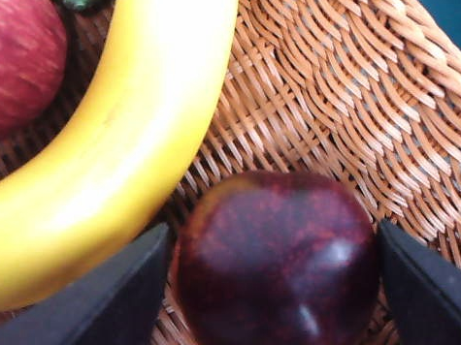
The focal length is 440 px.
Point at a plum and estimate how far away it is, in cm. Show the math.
Location: (277, 265)
Opposite edges: (174, 265), (378, 265)
Apparent span = 378 − 174 = 204 px
Physical span ≈ 5.4 cm
Depth = focal length × physical span ÷ apparent span = 440 × 5.4 ÷ 204 = 11.6 cm
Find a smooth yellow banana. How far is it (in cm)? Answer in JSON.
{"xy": [142, 117], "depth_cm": 13.3}
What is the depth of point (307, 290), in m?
0.10
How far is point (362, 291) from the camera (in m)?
0.11
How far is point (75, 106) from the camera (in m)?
0.18
